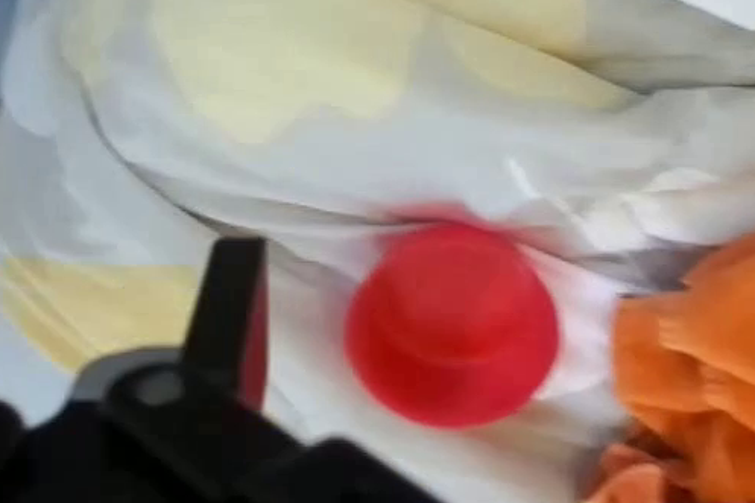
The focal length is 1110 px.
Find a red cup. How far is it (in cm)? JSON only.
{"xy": [454, 319], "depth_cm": 64.2}
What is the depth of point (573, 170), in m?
0.57
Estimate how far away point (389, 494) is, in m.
0.09
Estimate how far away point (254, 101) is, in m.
0.58
